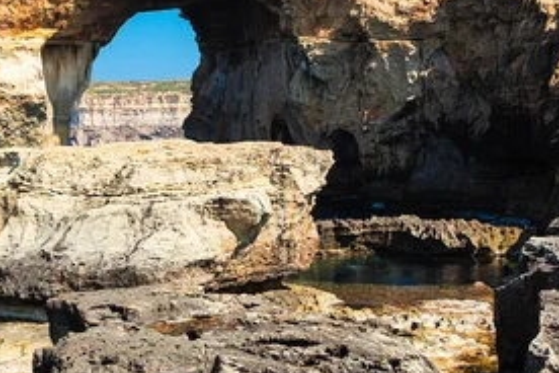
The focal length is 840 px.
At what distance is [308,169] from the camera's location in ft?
67.6

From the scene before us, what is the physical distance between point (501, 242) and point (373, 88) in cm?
1203

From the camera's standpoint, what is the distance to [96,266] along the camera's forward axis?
55.9ft

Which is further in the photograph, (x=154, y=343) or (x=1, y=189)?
(x=1, y=189)

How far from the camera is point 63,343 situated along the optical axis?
28.9ft

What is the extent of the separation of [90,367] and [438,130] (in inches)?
1254

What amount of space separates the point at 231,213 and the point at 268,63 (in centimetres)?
2494

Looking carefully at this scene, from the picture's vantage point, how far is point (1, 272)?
1763cm

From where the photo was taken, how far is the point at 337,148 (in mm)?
41717

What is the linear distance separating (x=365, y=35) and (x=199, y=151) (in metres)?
20.2

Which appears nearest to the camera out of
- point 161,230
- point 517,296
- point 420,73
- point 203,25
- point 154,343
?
point 154,343

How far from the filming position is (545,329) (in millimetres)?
8257

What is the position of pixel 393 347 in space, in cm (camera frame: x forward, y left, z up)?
(837, -110, -157)

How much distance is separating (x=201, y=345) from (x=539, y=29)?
27.8 metres

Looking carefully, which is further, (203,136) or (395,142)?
(203,136)

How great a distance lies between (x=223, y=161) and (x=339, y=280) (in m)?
7.44

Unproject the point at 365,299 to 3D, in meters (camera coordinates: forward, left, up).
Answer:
(21.96, -2.18, -2.88)

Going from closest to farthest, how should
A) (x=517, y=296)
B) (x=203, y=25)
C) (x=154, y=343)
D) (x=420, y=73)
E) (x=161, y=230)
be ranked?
(x=154, y=343), (x=517, y=296), (x=161, y=230), (x=420, y=73), (x=203, y=25)

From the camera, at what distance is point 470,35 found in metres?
36.4

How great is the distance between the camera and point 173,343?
28.4 feet

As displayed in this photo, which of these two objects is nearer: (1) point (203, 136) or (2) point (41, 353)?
(2) point (41, 353)

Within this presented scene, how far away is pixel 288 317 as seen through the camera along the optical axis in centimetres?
1057

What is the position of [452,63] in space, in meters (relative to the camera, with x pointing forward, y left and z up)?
(37.15, -7.43, 5.31)
